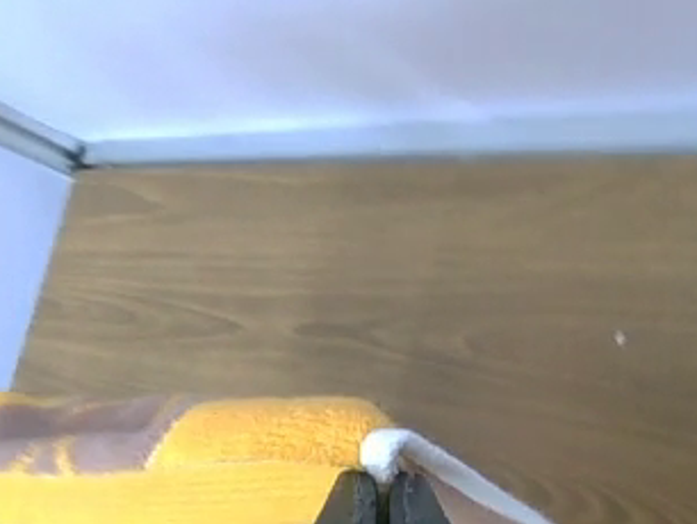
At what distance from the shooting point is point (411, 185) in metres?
0.57

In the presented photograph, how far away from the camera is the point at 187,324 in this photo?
66.4 centimetres

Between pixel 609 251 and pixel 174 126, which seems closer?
pixel 609 251

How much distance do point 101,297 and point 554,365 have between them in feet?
1.38

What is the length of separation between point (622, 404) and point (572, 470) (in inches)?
1.67

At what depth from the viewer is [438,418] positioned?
0.50 meters

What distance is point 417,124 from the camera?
1.927ft

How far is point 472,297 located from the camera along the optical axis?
1.689 feet

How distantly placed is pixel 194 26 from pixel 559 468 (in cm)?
33.4

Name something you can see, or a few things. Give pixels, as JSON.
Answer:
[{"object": "towel", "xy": [108, 459]}]

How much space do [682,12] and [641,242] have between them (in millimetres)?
120

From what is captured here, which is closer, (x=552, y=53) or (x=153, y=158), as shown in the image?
(x=552, y=53)

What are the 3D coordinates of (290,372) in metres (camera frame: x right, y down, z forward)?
(-0.040, 0.071, 0.585)

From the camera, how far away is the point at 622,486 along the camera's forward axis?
1.390 feet

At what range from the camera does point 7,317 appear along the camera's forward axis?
2.792ft

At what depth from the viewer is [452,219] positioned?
543 mm

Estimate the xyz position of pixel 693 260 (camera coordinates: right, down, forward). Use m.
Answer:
(0.173, -0.002, 0.440)
